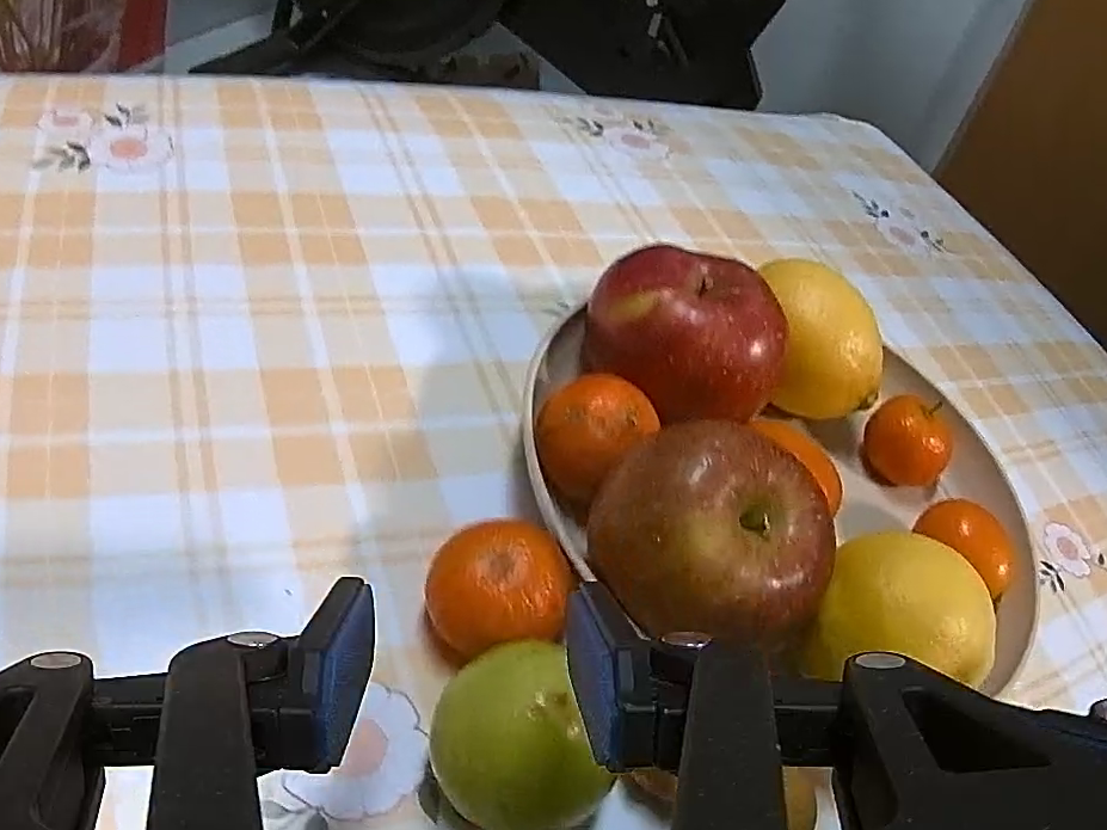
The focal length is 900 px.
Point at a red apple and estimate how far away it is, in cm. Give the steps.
Position in the image: (693, 327)
Opposite edges: (586, 321), (784, 352)
Size in the image = √((784 - 586)² + (352 - 321)²) = 200 px
Actual size ≈ 6.4 cm
Depth = focal length · actual size / size in the image = 900 · 6.4 / 200 = 28.8 cm
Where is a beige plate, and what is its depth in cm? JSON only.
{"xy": [872, 505], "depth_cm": 30.3}
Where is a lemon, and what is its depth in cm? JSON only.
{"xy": [831, 360], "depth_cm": 29.5}
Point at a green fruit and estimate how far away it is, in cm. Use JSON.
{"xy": [514, 763], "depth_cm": 17.5}
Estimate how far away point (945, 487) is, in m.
0.314
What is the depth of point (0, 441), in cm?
23.9
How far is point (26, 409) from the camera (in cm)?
25.0
